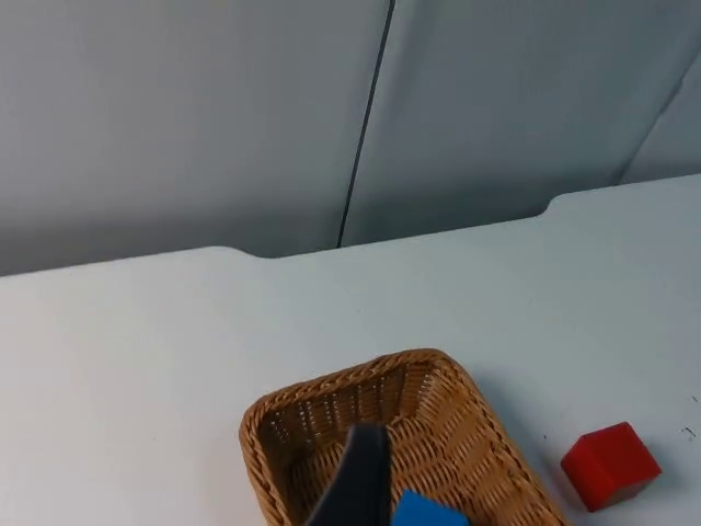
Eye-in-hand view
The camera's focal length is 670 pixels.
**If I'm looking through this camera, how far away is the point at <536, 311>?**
around 71.7 cm

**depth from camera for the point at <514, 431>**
around 61.3 cm

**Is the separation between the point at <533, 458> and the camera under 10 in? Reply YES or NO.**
NO

